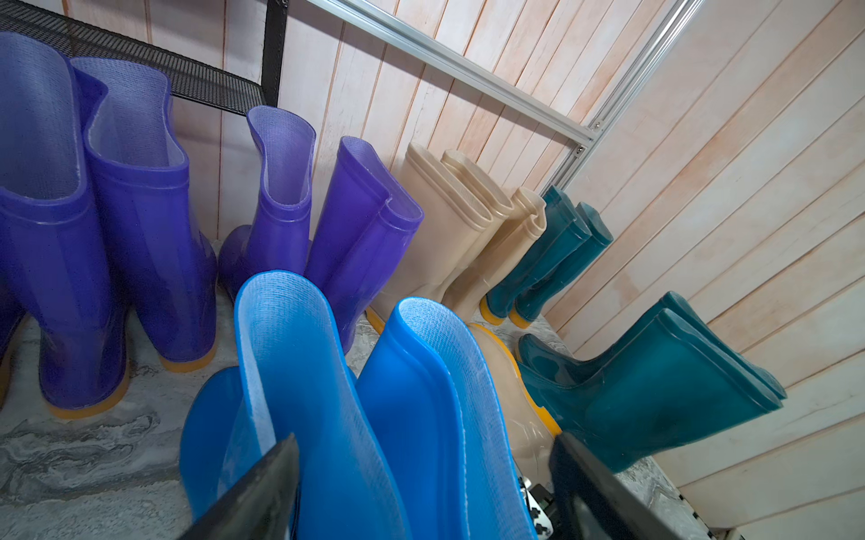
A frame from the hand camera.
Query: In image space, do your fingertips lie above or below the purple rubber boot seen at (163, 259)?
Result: In the camera image, the fingertips are below the purple rubber boot seen at (163, 259).
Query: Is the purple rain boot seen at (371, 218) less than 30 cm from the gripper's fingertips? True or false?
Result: true
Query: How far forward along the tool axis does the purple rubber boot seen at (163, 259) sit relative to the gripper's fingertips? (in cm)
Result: That'd be 15 cm.
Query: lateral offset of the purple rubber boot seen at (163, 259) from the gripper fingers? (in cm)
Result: 20 cm to the left.
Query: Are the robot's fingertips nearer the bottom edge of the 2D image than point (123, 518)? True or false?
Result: False.
